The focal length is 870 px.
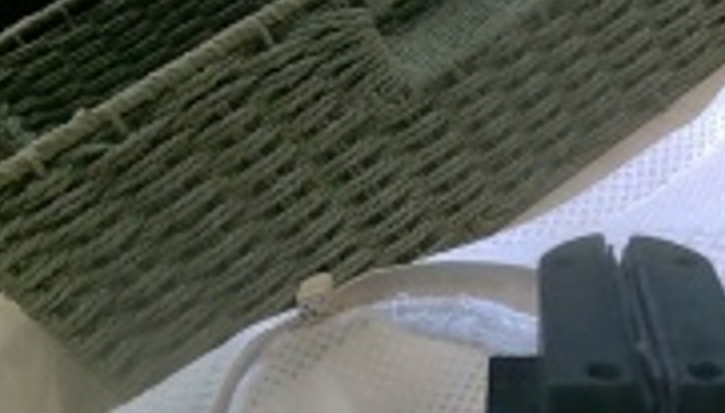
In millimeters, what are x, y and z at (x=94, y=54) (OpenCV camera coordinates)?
(-146, -85, 534)

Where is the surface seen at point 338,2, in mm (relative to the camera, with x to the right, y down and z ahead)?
(-6, -70, 312)

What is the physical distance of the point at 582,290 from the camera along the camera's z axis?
99 mm

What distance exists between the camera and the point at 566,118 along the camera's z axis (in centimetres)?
34.8

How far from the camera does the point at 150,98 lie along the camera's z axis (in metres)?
0.301

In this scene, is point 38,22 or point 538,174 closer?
point 538,174

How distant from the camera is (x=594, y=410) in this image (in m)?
0.077

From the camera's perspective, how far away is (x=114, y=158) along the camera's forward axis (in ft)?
0.997

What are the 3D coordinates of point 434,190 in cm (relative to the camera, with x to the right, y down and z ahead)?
(2.9, -0.6, 34.1)

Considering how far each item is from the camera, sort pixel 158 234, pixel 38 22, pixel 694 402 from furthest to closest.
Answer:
pixel 38 22 > pixel 158 234 > pixel 694 402

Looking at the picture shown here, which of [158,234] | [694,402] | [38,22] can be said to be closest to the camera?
[694,402]

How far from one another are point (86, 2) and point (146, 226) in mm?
256

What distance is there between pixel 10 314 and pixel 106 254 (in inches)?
9.90

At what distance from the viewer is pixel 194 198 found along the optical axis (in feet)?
1.039

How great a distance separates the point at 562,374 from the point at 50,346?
17.03 inches

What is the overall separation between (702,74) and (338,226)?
169 millimetres

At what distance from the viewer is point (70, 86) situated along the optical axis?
0.535 meters

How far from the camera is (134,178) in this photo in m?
0.308

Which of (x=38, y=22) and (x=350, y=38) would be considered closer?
(x=350, y=38)

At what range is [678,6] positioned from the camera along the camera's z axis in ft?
1.143

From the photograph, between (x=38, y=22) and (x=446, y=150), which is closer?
(x=446, y=150)

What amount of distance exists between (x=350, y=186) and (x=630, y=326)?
0.810 ft

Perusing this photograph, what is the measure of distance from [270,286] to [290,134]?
2.24 inches
